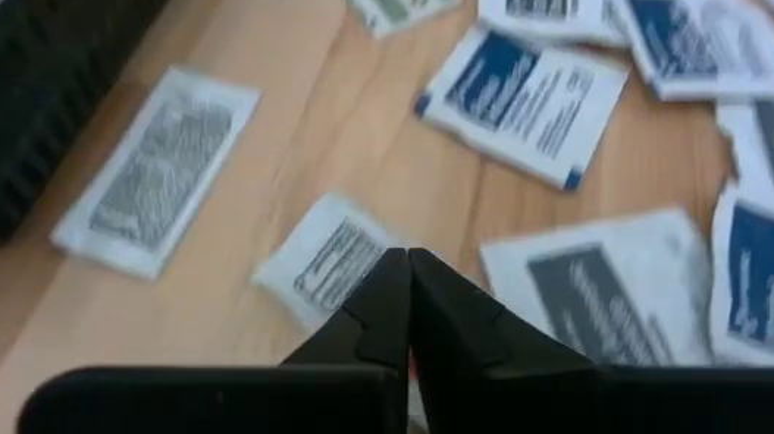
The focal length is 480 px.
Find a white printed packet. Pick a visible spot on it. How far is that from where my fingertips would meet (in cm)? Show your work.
Where the fingertips would meet: pixel (410, 274), depth ~ 11.0 cm
White printed packet: pixel (605, 280), depth ~ 11.5 cm
Ahead = object depth - fingertip depth = 11.5 - 11.0 = 0.5 cm
Right of the fingertips ~ 4.8 cm
Down from the fingertips ~ 0.3 cm
Distance = sqrt(ahead**2 + right**2 + down**2) = sqrt(0.5**2 + 4.8**2 + 0.3**2) = 4.8 cm
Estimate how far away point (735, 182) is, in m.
0.129
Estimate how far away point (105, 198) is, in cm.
13.0
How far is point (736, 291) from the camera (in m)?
0.112
